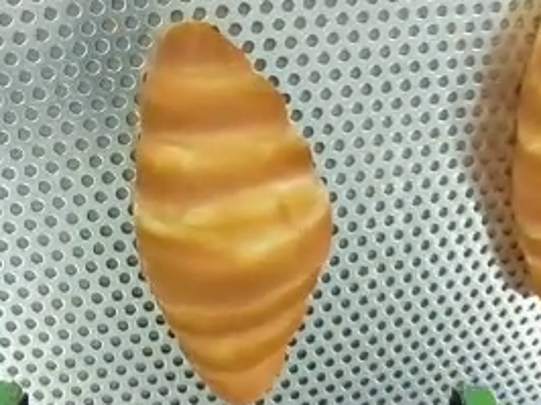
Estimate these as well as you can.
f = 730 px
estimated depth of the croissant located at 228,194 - 233 millimetres
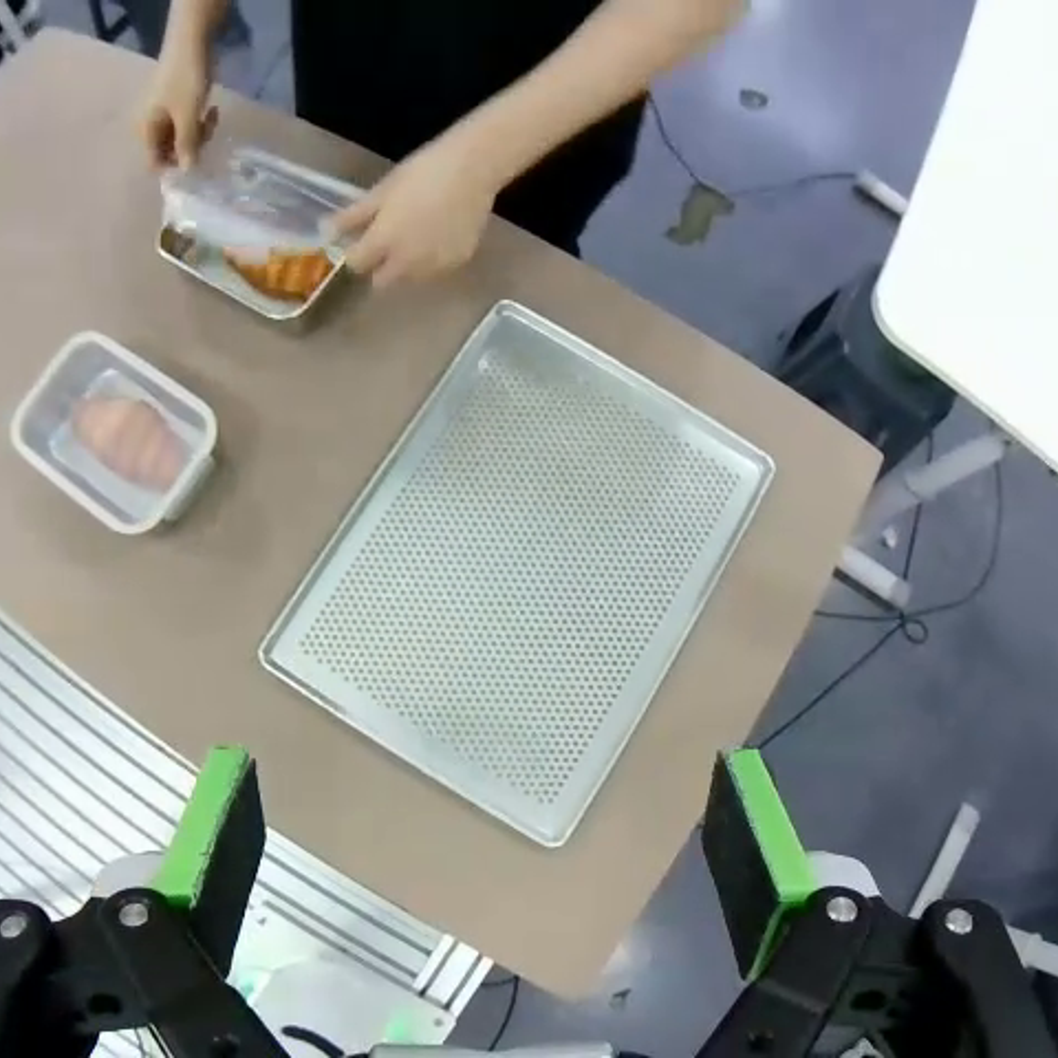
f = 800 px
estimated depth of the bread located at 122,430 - 663 millimetres
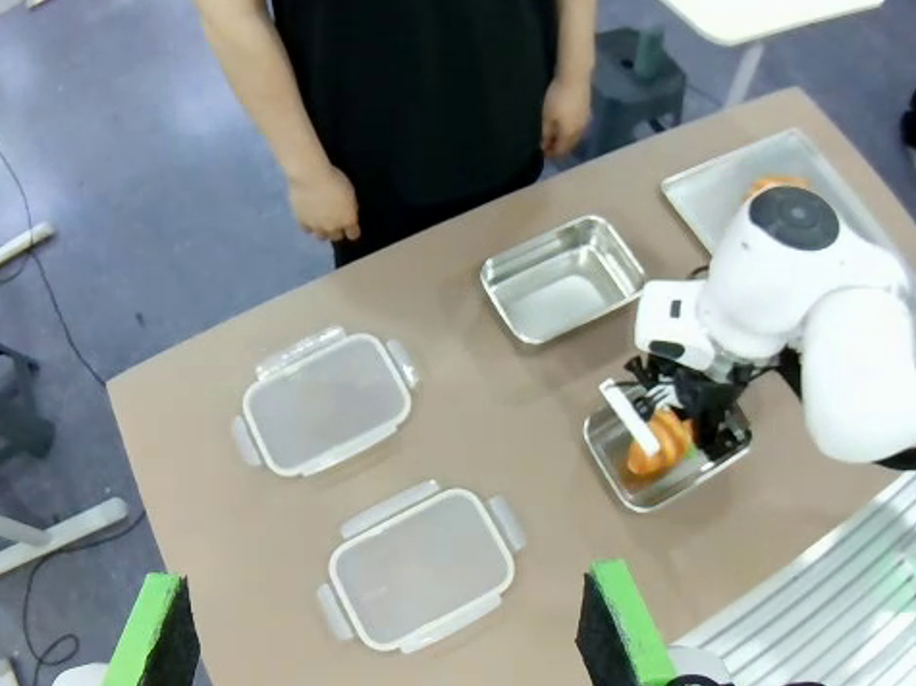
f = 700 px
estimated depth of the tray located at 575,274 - 877 millimetres
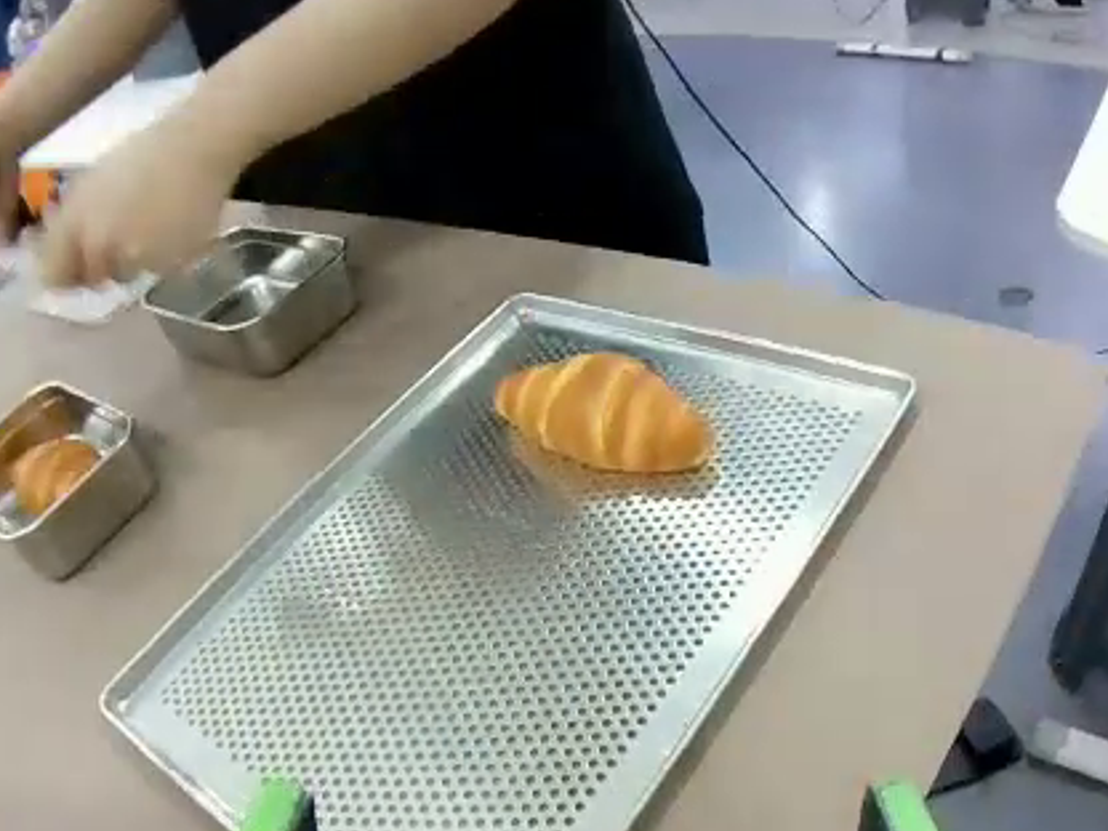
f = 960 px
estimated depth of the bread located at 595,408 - 521 millimetres
